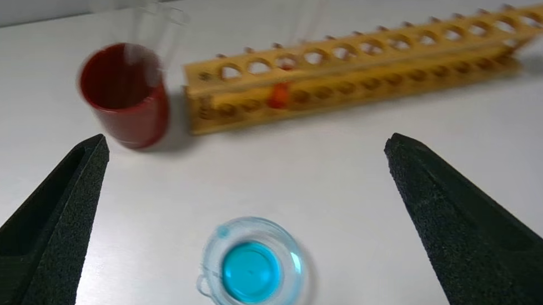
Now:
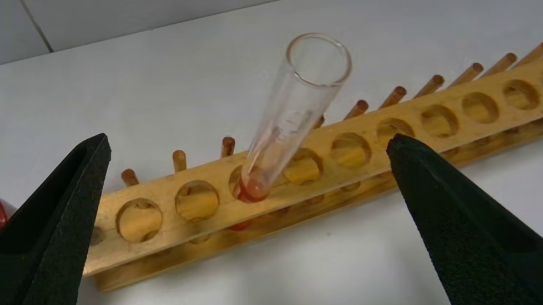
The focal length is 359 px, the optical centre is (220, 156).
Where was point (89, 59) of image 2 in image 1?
[186, 7]
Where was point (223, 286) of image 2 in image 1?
[264, 140]
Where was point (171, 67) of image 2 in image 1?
[240, 16]
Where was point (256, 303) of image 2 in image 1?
[282, 150]
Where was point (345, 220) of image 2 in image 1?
[344, 114]
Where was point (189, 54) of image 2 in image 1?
[253, 9]
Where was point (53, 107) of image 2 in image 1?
[163, 34]
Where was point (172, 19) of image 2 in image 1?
out of view
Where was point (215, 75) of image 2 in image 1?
[269, 23]
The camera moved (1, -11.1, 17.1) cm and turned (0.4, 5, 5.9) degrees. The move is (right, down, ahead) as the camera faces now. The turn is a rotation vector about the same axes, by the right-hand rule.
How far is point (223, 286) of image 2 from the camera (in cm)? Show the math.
Same point in image 1: (264, 140)
Lens distortion: small
With the camera's turn undone = (264, 140) rotated by (-0.4, -5, -5.9) degrees = (231, 140)
Shift in y = 140 − 286 = -146 px
Pixels from centre = 140 − 156 = -16 px
Depth = (focal length × move down − pixels from centre × move ahead) / shift = (359 × (-11.1) − (-16) × 17.1) / (-146) = (-3984.9 − (-273.6)) / (-146) = -3711.3 / (-146) = 25.4 cm
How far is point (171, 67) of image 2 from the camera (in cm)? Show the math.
Same point in image 1: (240, 16)
Lens distortion: small
With the camera's turn undone = (240, 16) rotated by (-0.4, -5, -5.9) degrees = (194, 19)
Shift in y = 19 − 67 = -48 px
Pixels from centre = 19 − 156 = -137 px
Depth = (focal length × move down − pixels from centre × move ahead) / shift = (359 × (-11.1) − (-137) × 17.1) / (-48) = (-3984.9 − (-2342.7)) / (-48) = -1642.2 / (-48) = 34.2 cm
